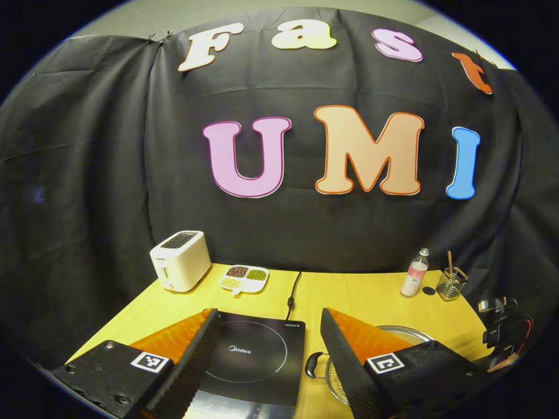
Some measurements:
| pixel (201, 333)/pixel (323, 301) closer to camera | pixel (201, 333) |
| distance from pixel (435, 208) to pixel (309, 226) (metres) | 0.465 |
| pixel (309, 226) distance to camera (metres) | 0.667 |
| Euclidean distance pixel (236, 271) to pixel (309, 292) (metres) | 0.269 |
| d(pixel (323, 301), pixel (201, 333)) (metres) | 0.548 |
